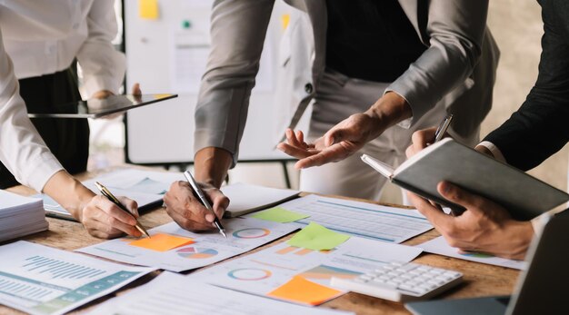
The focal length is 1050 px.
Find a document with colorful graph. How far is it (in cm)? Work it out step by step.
Position in the image: (303, 270)
Edge pixels: (192, 277), (419, 253)
Apparent size = √((419 − 192)² + (277 − 253)²) = 228 px
Physical size ≈ 27.8 cm
Distance from the camera = focal length × physical size / apparent size = 1050 × 27.8 / 228 = 128.0 cm
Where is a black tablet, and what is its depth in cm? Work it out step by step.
Position in the image: (101, 105)
Edge pixels: (28, 114), (175, 96)
Apparent size = √((175 − 28)² + (114 − 96)²) = 148 px
Physical size ≈ 22.4 cm
Distance from the camera = focal length × physical size / apparent size = 1050 × 22.4 / 148 = 158.9 cm
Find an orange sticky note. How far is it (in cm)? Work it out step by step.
Position in the image: (304, 291)
Edge pixels: (267, 294), (343, 292)
Apparent size = √((343 − 267)² + (294 − 292)²) = 76 px
Physical size ≈ 8.7 cm
Distance from the camera = focal length × physical size / apparent size = 1050 × 8.7 / 76 = 120.2 cm
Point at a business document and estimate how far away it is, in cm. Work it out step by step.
Position in the image: (361, 218)
Edge pixels: (279, 205), (430, 229)
Apparent size = √((430 − 279)² + (229 − 205)²) = 153 px
Physical size ≈ 21.7 cm
Distance from the camera = focal length × physical size / apparent size = 1050 × 21.7 / 153 = 148.9 cm
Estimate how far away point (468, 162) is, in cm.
122.5
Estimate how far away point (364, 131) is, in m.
1.552
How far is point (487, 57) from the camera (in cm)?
193.7
